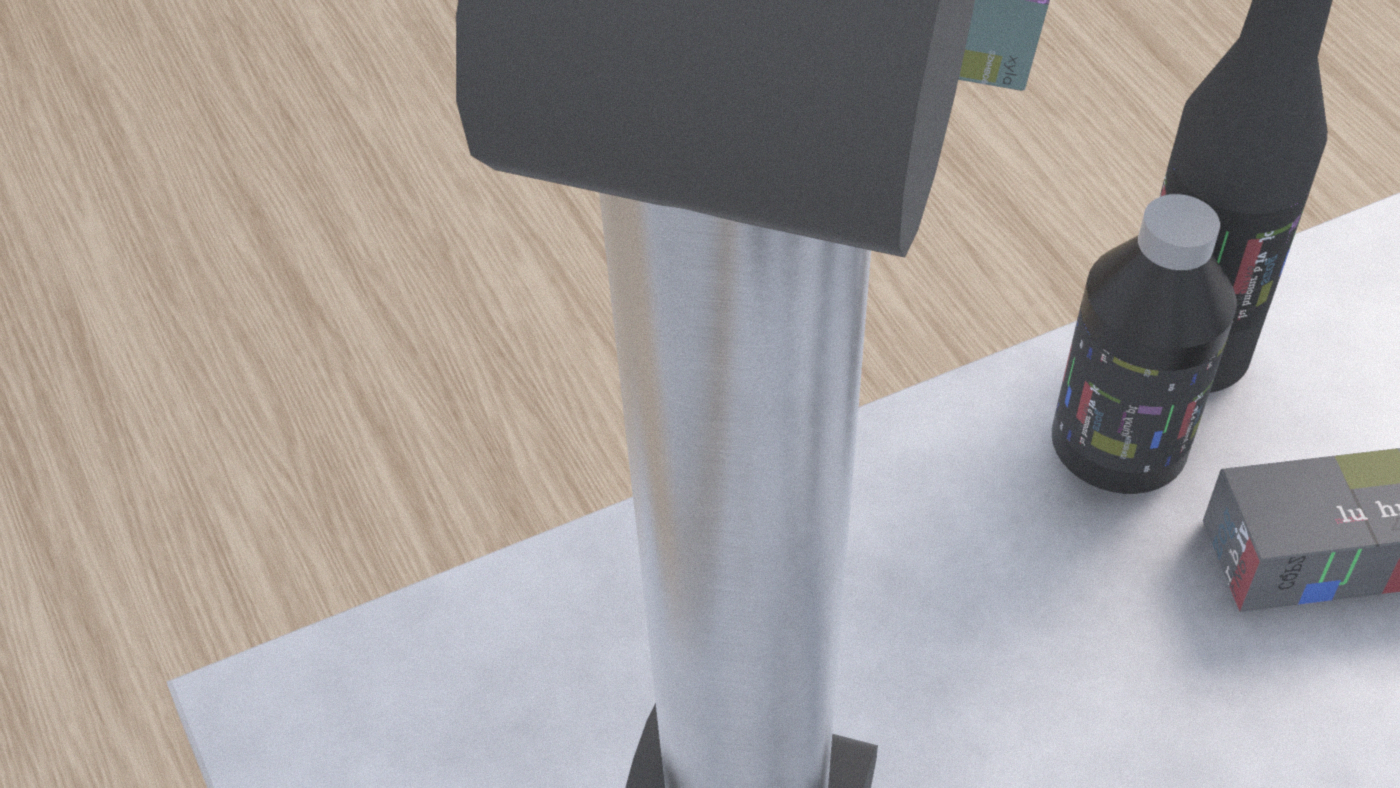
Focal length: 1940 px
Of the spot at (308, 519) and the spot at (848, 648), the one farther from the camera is the spot at (308, 519).
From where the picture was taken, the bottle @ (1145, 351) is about 789 millimeters away.
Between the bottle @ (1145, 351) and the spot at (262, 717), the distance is 385 millimeters.
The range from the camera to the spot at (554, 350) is 1999 millimeters.
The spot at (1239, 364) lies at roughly 890 millimeters from the camera.
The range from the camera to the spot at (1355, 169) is 2196 millimeters.
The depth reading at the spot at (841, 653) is 801 millimeters.
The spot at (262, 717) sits 777 millimeters from the camera.
